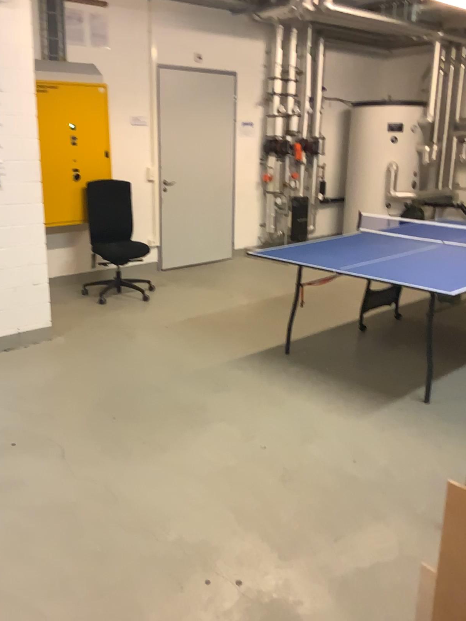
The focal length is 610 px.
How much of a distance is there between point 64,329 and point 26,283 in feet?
1.75

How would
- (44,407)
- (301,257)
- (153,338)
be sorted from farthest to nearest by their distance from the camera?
(153,338) > (301,257) > (44,407)

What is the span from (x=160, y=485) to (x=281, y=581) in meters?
0.78

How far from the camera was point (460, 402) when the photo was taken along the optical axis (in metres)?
3.71

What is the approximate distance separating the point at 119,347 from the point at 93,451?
153cm

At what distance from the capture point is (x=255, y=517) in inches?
101

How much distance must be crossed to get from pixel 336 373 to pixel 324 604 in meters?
2.17

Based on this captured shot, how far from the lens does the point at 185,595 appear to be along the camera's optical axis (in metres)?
2.13

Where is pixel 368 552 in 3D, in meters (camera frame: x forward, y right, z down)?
(2.38, 0.52, 0.93)

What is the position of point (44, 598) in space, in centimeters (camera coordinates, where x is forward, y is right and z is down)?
(211, -64, 98)

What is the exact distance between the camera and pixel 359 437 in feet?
10.8

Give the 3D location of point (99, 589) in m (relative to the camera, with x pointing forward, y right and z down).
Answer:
(2.15, -0.47, 0.98)

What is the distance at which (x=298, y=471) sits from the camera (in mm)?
2933

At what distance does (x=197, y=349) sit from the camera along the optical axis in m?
4.52

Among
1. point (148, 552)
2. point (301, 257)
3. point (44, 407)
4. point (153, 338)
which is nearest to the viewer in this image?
point (148, 552)

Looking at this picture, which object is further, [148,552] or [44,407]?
[44,407]

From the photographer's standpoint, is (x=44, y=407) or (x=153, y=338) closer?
(x=44, y=407)

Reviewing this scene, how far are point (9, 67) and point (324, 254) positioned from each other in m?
2.44

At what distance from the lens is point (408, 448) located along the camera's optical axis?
3163 mm

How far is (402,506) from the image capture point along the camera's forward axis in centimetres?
267

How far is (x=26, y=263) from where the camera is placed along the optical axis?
4425 millimetres

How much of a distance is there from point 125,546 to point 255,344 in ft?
8.05
